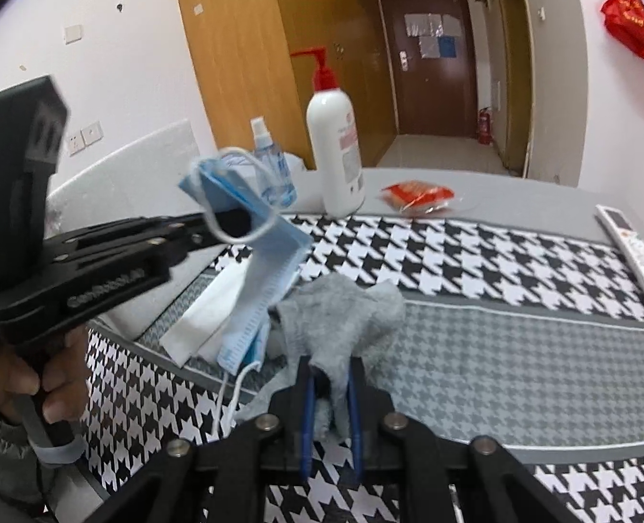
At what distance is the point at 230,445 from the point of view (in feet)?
0.202

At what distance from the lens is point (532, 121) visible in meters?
1.358

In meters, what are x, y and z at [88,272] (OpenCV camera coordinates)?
(-0.079, 0.001, 0.076)

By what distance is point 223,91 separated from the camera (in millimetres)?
1319

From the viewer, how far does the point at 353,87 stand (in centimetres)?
190.4

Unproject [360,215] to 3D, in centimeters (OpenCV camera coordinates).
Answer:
(4.4, -5.5, 33.8)

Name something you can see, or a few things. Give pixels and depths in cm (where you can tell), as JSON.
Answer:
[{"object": "desk", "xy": [520, 347], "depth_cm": 16.1}, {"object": "folded white tissue", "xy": [206, 328], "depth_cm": 23.1}, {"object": "grey sock", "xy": [344, 317], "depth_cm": 13.2}, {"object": "white remote control", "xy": [636, 255]}]

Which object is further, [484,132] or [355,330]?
[484,132]

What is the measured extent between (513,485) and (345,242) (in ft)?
0.875

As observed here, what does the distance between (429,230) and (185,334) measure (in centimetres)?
25.5

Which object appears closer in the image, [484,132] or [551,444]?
[551,444]

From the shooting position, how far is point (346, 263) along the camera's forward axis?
0.885ft

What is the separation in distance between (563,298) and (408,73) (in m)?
3.683

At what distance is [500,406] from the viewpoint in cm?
13.4

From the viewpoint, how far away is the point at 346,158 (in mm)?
305

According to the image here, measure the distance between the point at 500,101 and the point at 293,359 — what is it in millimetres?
3199

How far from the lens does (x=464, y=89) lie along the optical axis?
9.057 feet

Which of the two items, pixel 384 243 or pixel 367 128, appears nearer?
pixel 384 243
